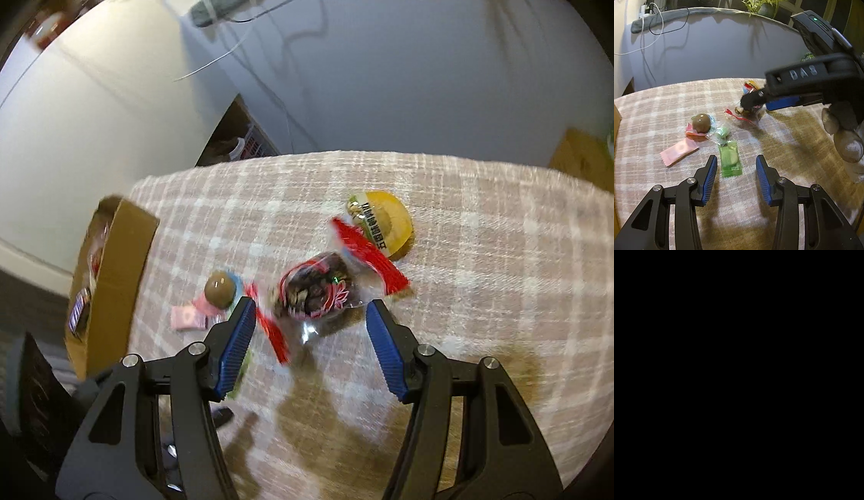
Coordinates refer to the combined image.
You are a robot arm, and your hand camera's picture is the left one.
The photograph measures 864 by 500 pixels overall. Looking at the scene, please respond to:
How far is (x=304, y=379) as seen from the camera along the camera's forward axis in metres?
0.133

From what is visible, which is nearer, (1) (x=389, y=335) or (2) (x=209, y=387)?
(2) (x=209, y=387)

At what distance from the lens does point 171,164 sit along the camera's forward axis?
1.510 feet

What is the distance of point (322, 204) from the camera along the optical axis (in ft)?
0.565

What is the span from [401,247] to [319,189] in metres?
0.077

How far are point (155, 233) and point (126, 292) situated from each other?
0.085 m

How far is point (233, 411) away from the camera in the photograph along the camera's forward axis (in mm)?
142

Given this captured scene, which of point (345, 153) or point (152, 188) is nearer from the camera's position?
point (345, 153)

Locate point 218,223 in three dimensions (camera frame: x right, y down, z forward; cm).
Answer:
(-8.5, -2.2, 21.0)

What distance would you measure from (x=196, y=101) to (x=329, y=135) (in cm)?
41.5

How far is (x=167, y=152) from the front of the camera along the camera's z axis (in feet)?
1.458

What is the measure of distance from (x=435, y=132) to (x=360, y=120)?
0.714 ft

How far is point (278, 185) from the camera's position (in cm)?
19.6

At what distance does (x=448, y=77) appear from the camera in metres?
0.367

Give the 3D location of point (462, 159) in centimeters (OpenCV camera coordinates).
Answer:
(11.1, -6.4, 13.8)

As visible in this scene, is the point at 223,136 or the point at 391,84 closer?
the point at 391,84

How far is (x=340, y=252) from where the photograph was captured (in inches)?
6.05
